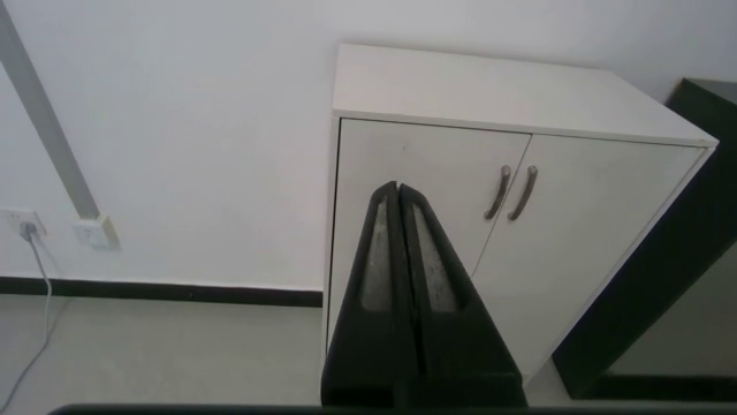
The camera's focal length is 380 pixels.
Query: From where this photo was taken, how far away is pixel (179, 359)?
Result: Looks like 109.6 centimeters.
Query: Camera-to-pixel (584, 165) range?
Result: About 58.2 centimeters.
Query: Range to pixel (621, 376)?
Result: Roughly 104.1 centimeters from the viewpoint.
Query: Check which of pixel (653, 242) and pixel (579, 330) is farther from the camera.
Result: Pixel (579, 330).
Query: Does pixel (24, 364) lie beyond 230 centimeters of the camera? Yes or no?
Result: no
